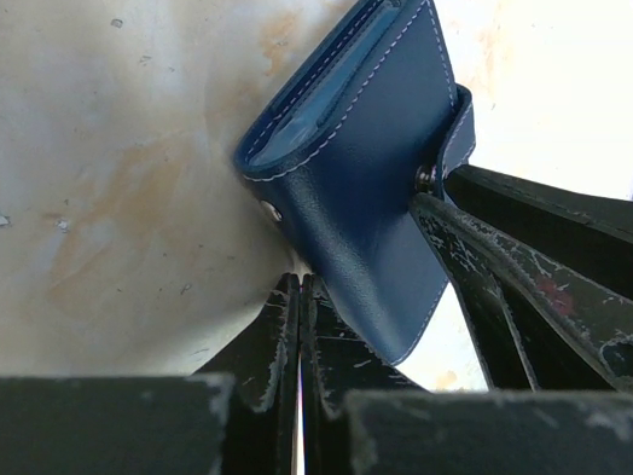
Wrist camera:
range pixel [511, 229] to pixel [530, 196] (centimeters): 1.3
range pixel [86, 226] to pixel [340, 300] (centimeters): 7.7
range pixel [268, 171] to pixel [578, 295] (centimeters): 7.0
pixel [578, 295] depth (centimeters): 10.7
